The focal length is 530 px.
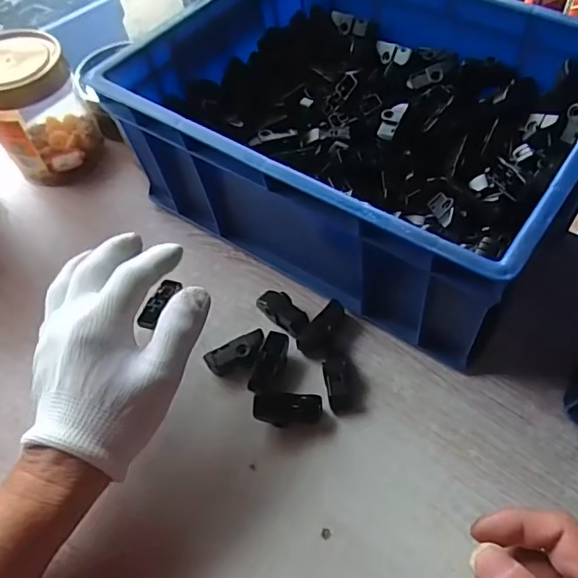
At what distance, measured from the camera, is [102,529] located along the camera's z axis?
336 millimetres

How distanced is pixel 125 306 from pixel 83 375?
0.152 feet

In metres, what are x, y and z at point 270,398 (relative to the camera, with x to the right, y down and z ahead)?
(-0.012, 0.078, 0.375)

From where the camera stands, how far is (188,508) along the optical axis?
1.137 feet

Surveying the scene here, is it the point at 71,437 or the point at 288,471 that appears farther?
the point at 288,471

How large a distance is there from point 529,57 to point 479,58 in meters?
0.041

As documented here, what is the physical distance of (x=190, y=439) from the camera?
37.5 centimetres

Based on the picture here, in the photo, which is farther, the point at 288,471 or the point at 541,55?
the point at 541,55

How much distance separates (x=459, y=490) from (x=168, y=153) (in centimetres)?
32.8

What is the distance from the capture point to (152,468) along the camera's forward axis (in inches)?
14.21

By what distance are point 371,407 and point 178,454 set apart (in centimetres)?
13.8

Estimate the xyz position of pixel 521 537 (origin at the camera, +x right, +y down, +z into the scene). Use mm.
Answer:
(117, 126, 250)

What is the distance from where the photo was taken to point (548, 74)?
1.393ft

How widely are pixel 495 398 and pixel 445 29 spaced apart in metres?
0.323

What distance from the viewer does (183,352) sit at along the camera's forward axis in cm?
32.6

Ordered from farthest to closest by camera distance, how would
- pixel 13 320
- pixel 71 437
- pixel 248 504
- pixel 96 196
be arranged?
pixel 96 196
pixel 13 320
pixel 248 504
pixel 71 437

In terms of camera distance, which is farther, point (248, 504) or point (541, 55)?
point (541, 55)

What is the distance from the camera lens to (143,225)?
19.88 inches

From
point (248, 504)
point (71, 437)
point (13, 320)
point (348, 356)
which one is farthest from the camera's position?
point (13, 320)

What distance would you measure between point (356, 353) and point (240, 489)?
12.7 cm

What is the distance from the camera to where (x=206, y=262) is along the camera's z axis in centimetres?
46.4

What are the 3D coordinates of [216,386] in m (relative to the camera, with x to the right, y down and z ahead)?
(-0.053, 0.073, 0.395)

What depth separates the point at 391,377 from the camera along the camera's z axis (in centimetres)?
38.0
